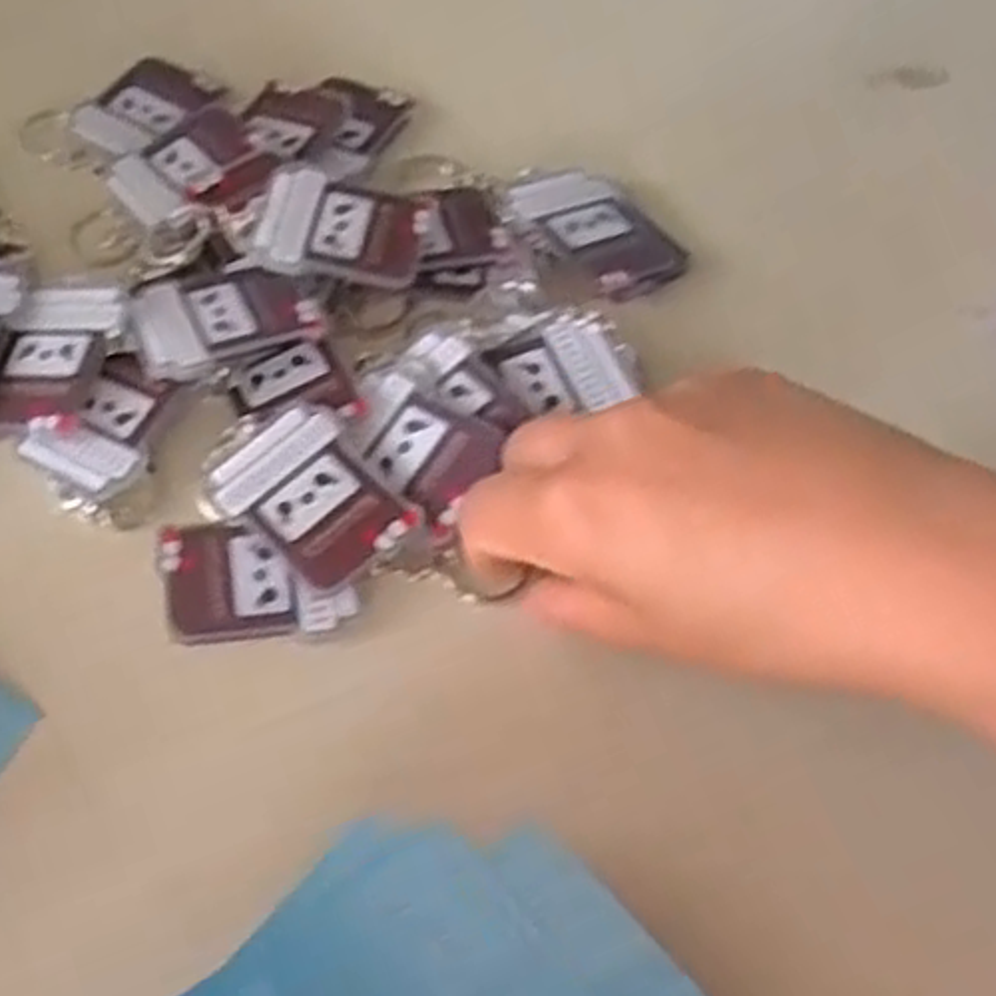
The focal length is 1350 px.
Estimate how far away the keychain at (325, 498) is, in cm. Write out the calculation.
Edges: (252, 435), (370, 566)
Real size ≈ 4.8 cm
Size in the image = √((370 - 252)² + (566 - 435)²) = 176 px
Distance from the camera = focal length · real size / size in the image = 1350 · 4.8 / 176 = 36.8 cm
